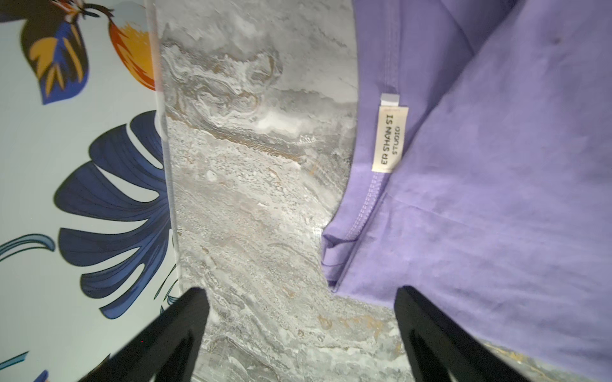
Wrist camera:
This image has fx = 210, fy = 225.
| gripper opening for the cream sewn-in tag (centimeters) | 1.7 |
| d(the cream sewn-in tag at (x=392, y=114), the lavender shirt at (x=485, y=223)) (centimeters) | 8.9 |
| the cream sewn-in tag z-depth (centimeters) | 13.5 |
